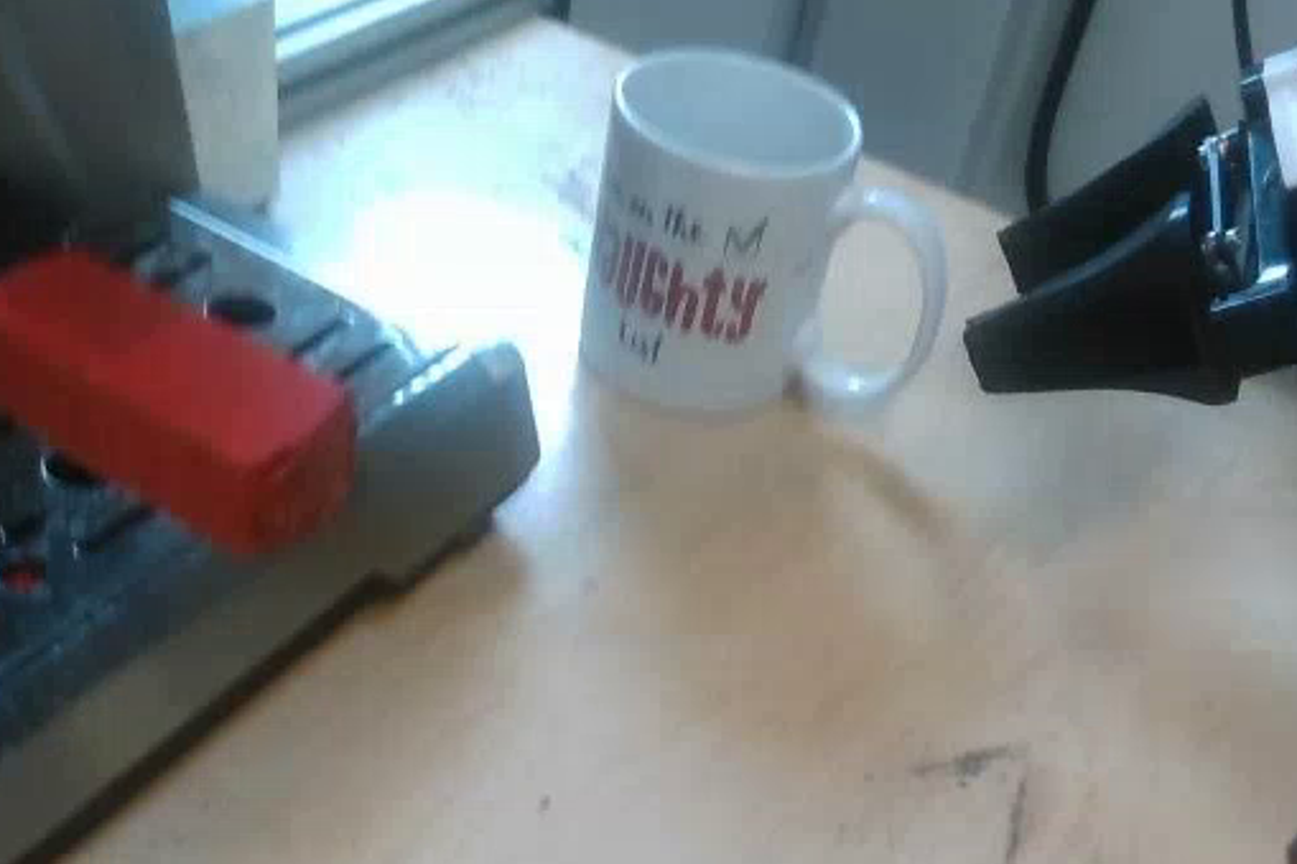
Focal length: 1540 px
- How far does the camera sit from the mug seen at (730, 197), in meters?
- 0.470 m.
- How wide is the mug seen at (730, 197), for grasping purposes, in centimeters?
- 11.4 cm.
